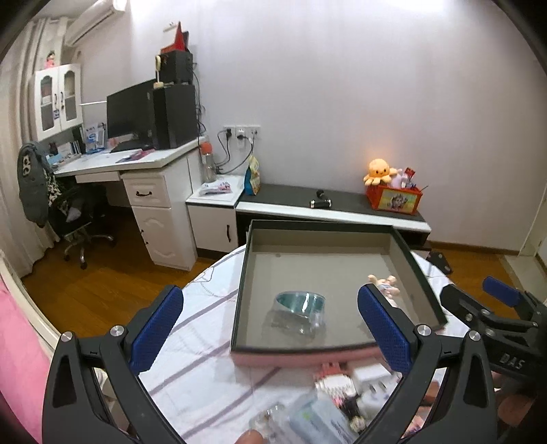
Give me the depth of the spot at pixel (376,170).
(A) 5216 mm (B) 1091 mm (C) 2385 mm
B

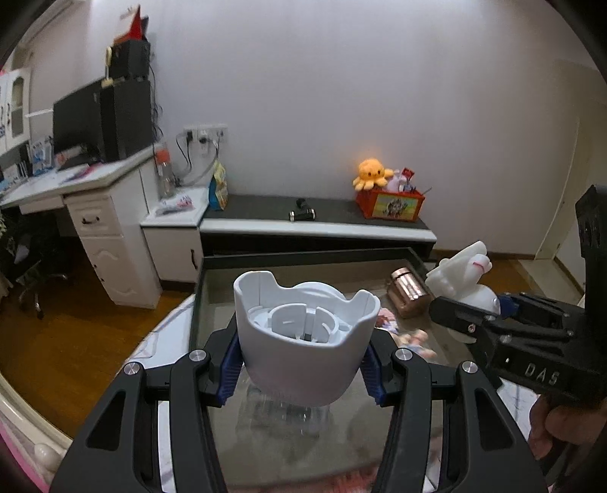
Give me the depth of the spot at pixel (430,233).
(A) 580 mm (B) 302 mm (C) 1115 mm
C

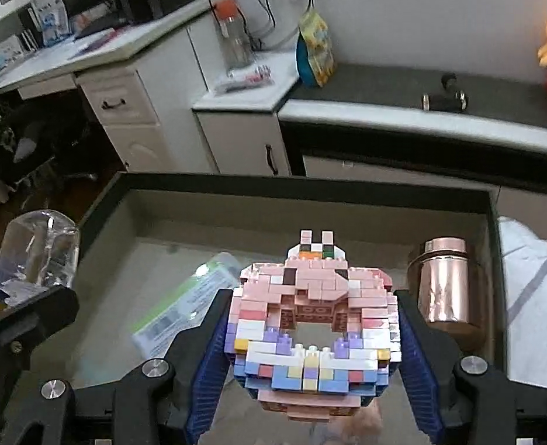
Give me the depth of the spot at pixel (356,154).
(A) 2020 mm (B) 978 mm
B

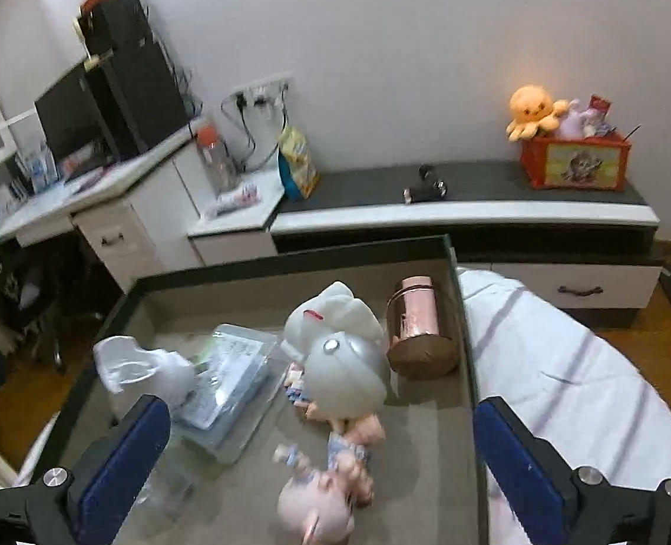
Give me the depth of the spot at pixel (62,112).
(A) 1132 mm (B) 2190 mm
A

